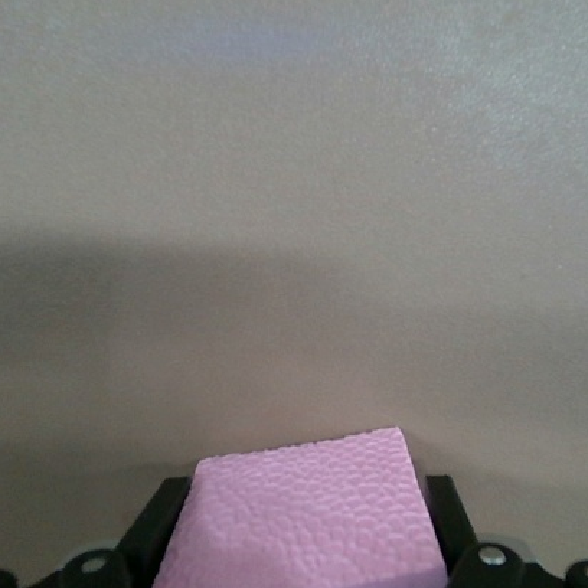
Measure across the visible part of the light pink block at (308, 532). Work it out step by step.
Physical size ≈ 5.8 cm
Edges: (175, 532), (434, 532)
Apparent size = 434 − 175 = 259 px
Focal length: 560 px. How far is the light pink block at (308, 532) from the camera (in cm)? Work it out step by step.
Distance = focal length × physical size ÷ apparent size = 560 × 5.8 ÷ 259 = 12.5 cm
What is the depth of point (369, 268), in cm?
15.0
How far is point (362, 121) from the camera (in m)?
0.143
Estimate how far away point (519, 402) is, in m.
0.161
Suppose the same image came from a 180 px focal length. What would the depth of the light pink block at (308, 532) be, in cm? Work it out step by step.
Distance = focal length × physical size ÷ apparent size = 180 × 5.8 ÷ 259 = 4.0 cm
